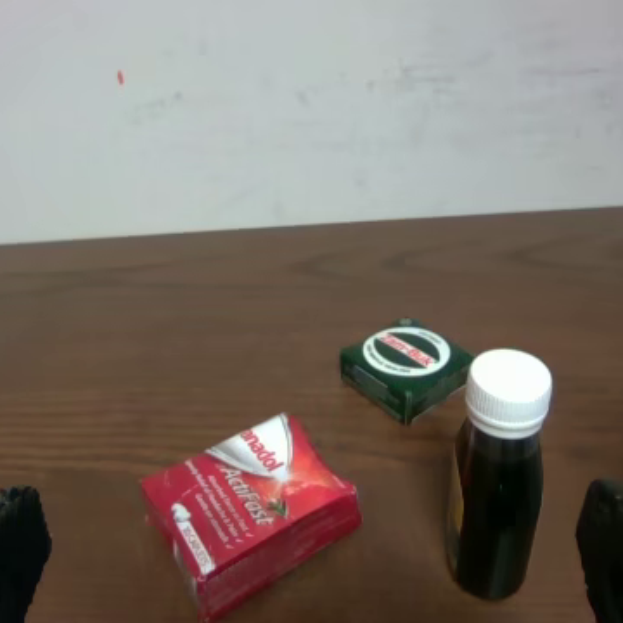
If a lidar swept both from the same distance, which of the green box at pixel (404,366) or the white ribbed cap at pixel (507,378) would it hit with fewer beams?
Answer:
the white ribbed cap
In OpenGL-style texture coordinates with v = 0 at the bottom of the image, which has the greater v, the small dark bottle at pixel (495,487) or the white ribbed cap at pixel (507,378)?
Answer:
the white ribbed cap
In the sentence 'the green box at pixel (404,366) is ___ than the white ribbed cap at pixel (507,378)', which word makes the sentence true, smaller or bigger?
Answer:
bigger
